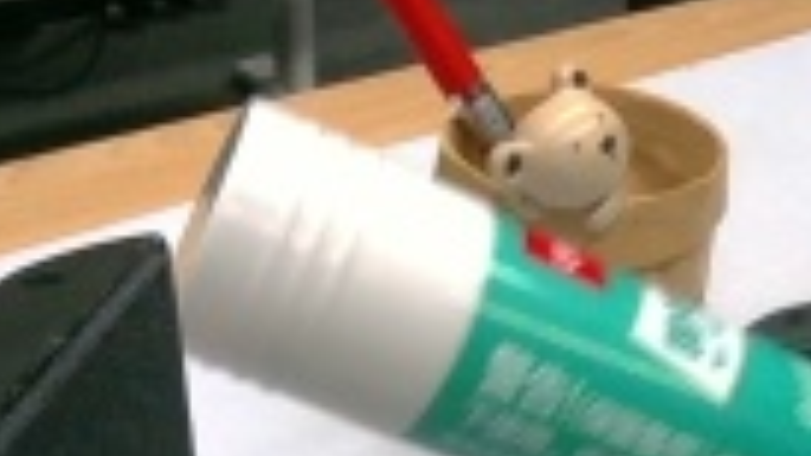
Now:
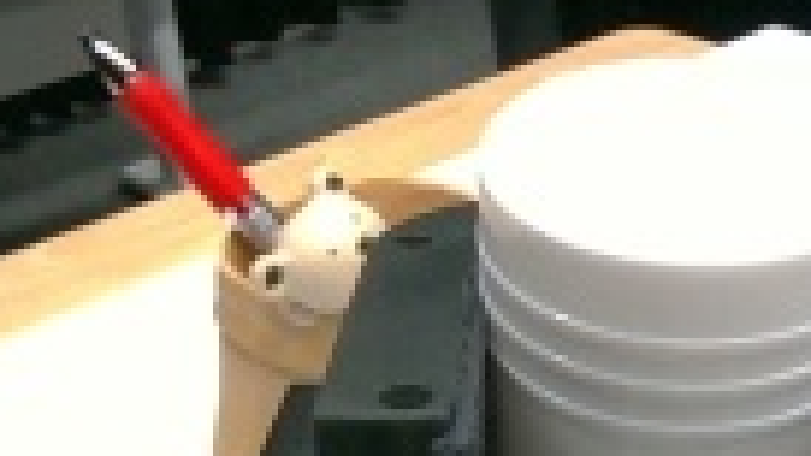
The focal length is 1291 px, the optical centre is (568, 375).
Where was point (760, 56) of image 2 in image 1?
out of view
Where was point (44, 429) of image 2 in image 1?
hidden
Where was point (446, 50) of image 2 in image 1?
out of view
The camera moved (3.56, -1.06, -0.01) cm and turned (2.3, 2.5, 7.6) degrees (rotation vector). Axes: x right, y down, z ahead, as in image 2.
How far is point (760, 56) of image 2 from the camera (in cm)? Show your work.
Same point in image 1: out of view, so can't triangulate
Depth ≈ 66.6 cm
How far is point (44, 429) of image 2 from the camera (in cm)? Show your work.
Same point in image 1: hidden, so can't triangulate
Depth ≈ 40.0 cm
